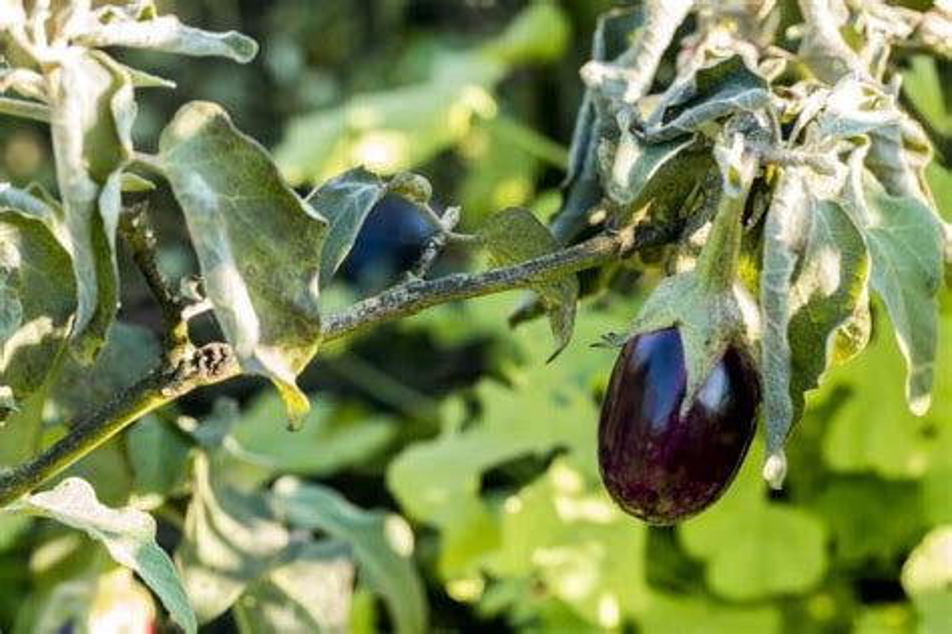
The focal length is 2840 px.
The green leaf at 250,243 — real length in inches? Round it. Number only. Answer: 5
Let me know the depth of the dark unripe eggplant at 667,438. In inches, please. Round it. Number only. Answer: 47
